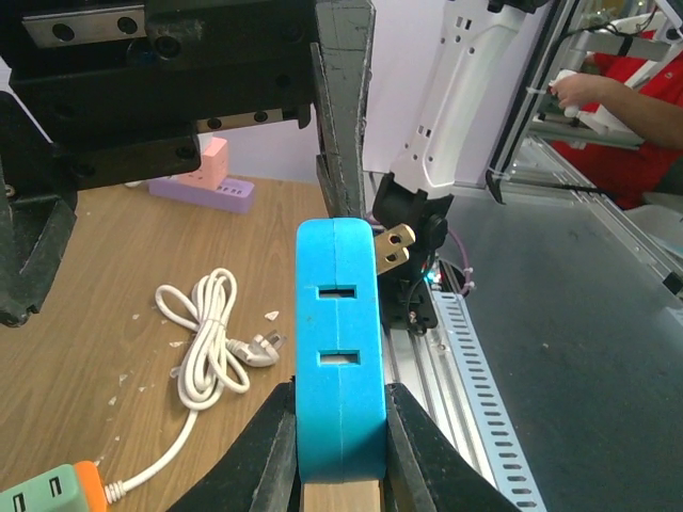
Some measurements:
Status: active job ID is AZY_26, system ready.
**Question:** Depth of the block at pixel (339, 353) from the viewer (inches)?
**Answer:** The distance from the camera to the block at pixel (339, 353) comes out to 3.1 inches.

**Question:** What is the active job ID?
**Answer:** The active job ID is AZY_26.

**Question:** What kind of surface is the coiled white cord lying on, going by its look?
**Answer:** Wood

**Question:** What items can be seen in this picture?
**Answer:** Blue block, coiled cord, gripper, robot arm, person

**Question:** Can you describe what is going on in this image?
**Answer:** A dark gripper holds a blue piece with slots and metal prongs above a work area, with a wood-look surface on the left, a white robot arm behind and a person in red at the upper right.

